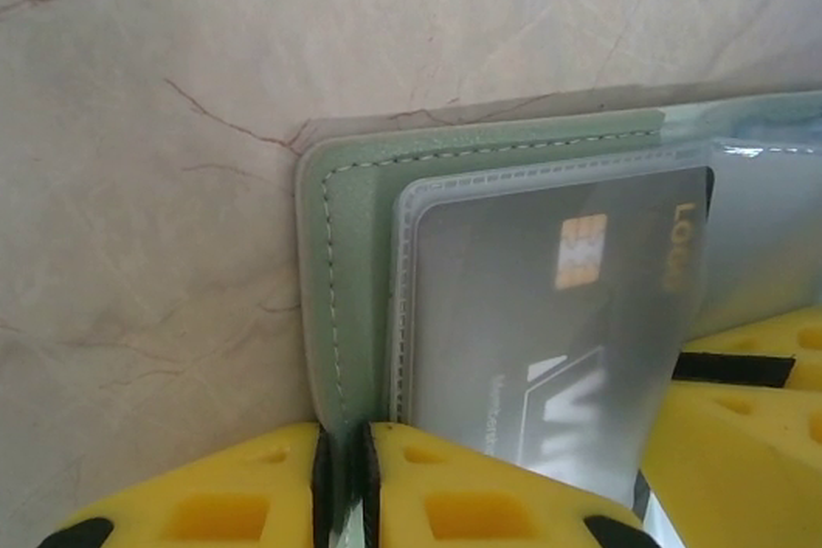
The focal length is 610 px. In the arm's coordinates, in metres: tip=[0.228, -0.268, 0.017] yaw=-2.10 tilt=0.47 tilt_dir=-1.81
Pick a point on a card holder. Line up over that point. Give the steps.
Card holder: pixel (335, 300)
Where the gripper would land: (347, 454)
Error right in the picture ≈ -0.002 m
Error up in the picture ≈ 0.028 m
Picture right, in the arm's axes = (cos(yaw), sin(yaw)) = (cos(-2.10), sin(-2.10)) = (-0.505, -0.863)
Picture up, in the arm's axes = (-sin(yaw), cos(yaw)) = (0.863, -0.505)
Move = error right × picture right + error up × picture up = -0.002 × (-0.505, -0.863) + 0.028 × (0.863, -0.505) = (0.025, -0.012) m
Target = tip + move = (0.228, -0.268) + (0.025, -0.012) = (0.253, -0.280) m
Length of the move = √(0.025² + (-0.012)²) = 0.028 m
Already lined up (within 0.02 m)? 0.028 ≥ 0.02, so no
